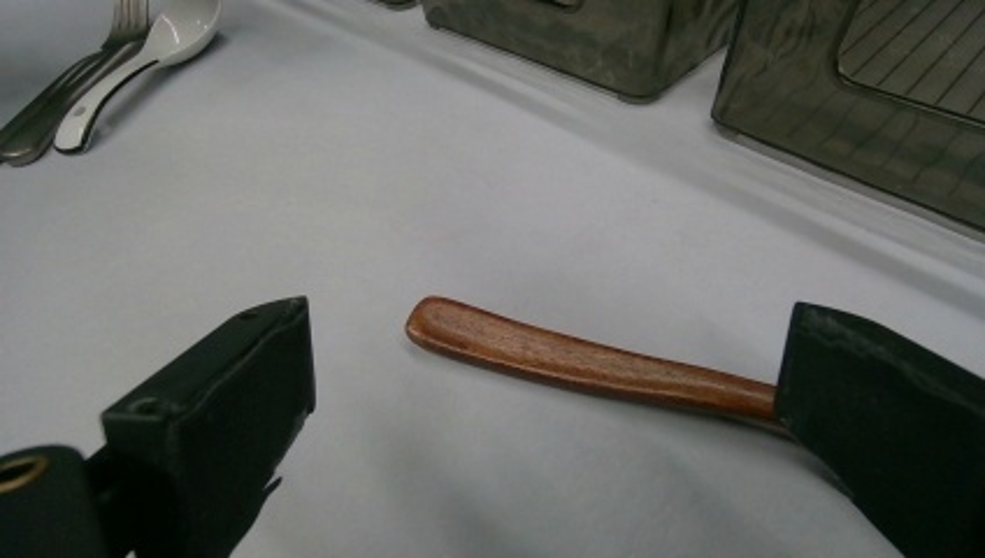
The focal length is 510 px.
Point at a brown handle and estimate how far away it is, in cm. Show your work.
Location: (556, 359)
Endpoints: (587, 392), (600, 345)
Apparent size = sqrt((600 - 587)**2 + (392 - 345)**2) = 49 px
True size ~ 1.3 cm
Depth = focal length * true size / apparent size = 510 * 1.3 / 49 = 13.5 cm
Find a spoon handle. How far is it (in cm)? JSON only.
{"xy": [73, 136], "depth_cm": 23.3}
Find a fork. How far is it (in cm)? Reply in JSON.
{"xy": [29, 131], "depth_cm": 24.2}
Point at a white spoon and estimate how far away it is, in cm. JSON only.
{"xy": [182, 31], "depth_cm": 28.8}
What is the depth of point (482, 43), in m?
0.26
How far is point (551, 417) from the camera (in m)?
0.13
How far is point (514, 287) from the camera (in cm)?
15.7
